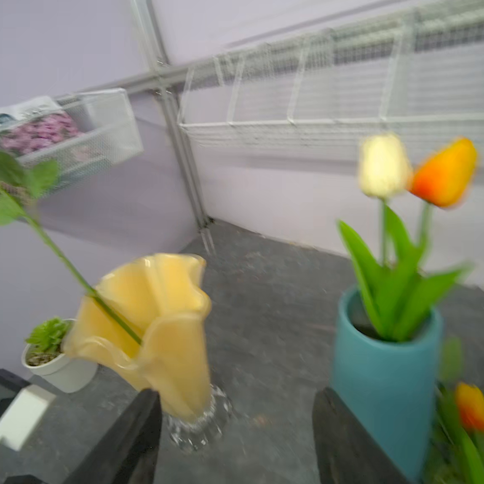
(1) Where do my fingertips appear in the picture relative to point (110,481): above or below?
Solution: above
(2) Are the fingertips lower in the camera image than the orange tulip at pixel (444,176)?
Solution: yes
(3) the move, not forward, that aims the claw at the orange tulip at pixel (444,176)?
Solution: right 5.7 inches / up 1.6 inches
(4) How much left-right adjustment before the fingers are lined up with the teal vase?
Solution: right 4.3 inches
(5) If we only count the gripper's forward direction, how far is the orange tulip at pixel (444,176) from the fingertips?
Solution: approximately 5.3 inches
